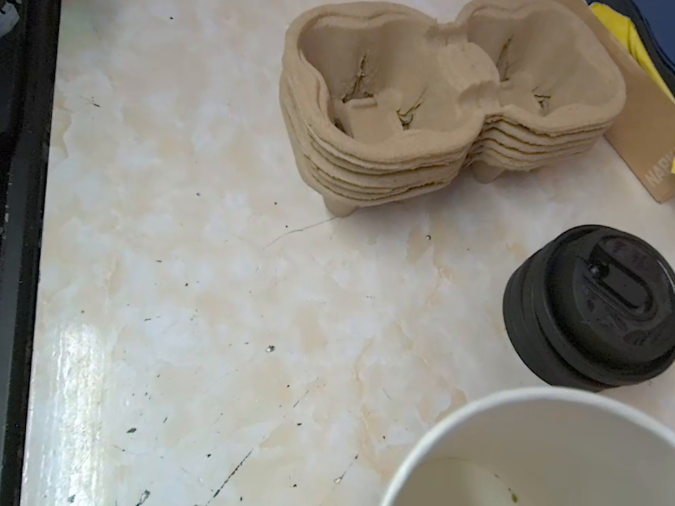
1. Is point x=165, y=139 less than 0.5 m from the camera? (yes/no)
Yes
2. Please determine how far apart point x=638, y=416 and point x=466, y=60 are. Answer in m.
0.232 m
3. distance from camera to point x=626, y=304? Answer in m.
0.243 m
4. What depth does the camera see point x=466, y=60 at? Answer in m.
0.275 m
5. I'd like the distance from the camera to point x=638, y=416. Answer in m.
0.089 m
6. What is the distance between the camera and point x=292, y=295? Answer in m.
0.277 m
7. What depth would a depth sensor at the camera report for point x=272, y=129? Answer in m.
0.334 m
